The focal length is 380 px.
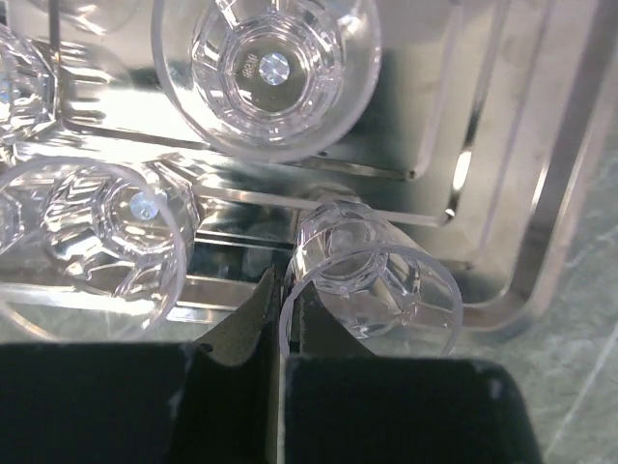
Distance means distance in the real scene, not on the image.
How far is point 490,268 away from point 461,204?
43 millimetres

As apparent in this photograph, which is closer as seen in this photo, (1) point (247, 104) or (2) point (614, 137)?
(1) point (247, 104)

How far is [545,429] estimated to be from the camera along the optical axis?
25.1cm

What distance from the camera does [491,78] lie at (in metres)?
0.183

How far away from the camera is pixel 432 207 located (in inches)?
7.82

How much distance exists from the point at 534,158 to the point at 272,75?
141 millimetres

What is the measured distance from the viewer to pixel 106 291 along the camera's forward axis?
0.633 ft

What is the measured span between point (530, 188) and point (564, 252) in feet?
0.133

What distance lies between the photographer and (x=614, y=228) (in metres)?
0.214

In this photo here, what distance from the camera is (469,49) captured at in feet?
0.585

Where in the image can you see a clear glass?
[377, 280]

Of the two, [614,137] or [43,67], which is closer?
[43,67]

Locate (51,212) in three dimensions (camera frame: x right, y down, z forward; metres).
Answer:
(-0.124, -0.011, 0.181)

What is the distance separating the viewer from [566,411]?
24.8 centimetres

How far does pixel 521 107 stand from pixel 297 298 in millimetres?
158

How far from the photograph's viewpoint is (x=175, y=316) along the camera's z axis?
7.87 inches

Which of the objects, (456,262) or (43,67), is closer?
(43,67)

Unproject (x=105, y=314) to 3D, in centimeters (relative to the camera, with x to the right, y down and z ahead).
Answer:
(-10.7, 4.2, 19.8)
